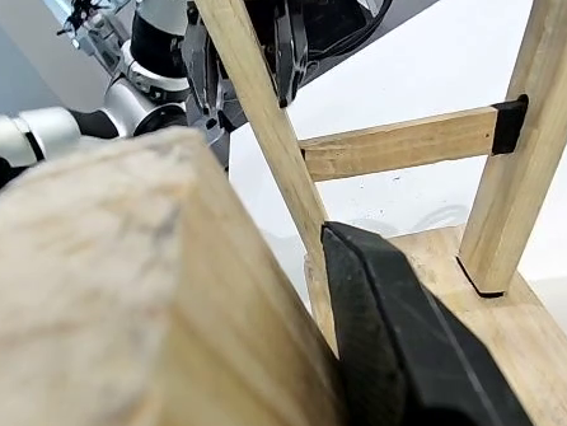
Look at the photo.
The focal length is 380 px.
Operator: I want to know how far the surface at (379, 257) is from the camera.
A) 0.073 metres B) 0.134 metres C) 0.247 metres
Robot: A
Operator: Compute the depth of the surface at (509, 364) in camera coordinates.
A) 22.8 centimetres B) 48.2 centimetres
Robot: A
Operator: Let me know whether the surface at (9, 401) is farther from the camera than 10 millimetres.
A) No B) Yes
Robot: B
